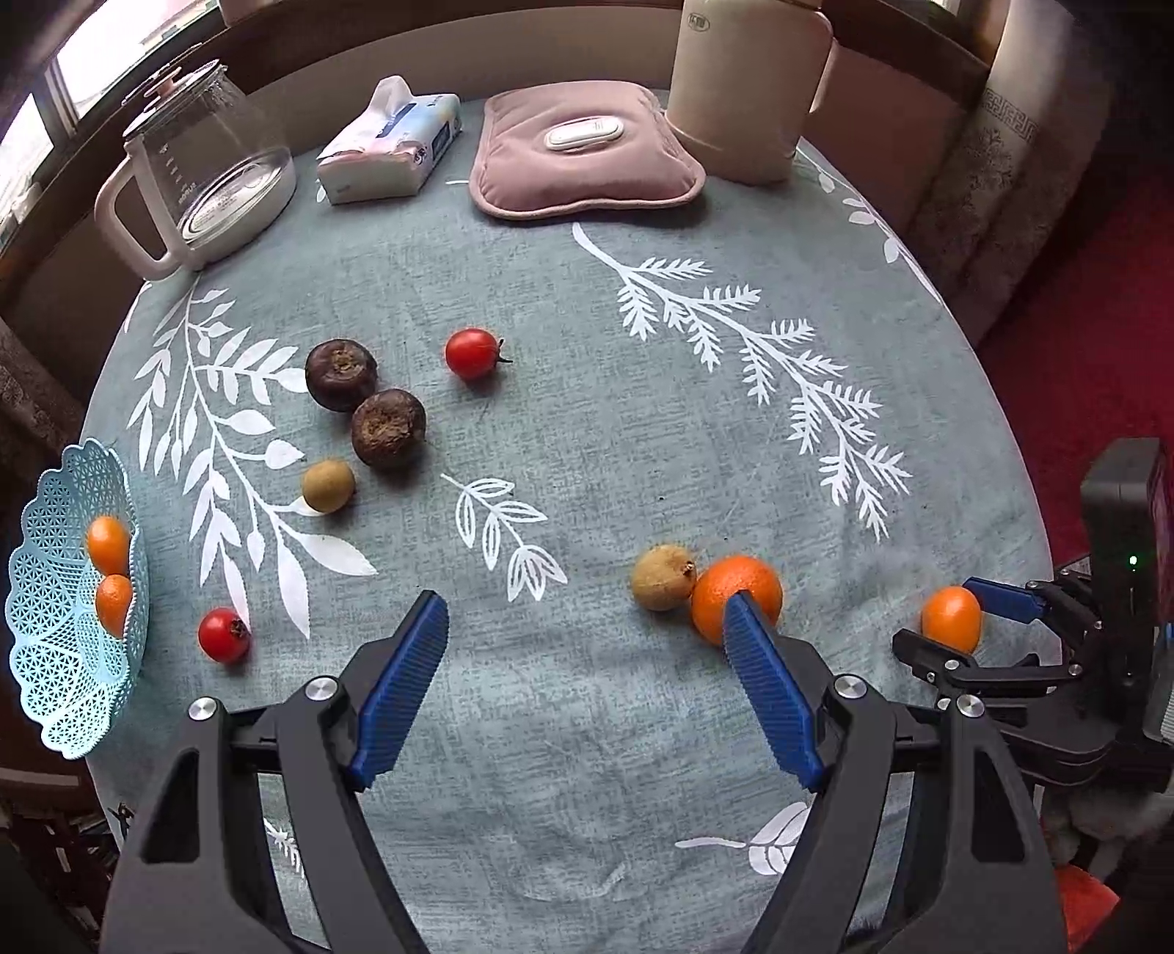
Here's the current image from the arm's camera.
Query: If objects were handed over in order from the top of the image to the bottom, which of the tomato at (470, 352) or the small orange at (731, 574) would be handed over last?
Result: the small orange
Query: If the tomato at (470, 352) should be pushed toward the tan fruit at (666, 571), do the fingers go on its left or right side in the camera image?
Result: left
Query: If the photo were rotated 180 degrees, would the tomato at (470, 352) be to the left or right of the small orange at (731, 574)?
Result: right
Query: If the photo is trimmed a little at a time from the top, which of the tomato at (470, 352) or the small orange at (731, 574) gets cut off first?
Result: the tomato
